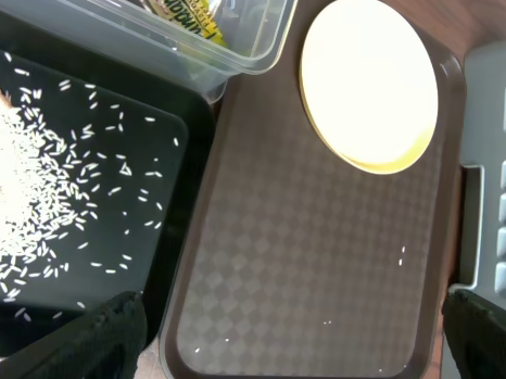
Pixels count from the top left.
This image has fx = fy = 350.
Prompt: How far to the side of the end effector does the brown tray at (312, 259) lie, in mm? Return JSON. Count right as positive.
Response: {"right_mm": 18}

Prompt: I need the approach-axis distance from the fingertips to the brown tray at (312, 259). (Unit: mm) Return JSON.
Response: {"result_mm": 202}

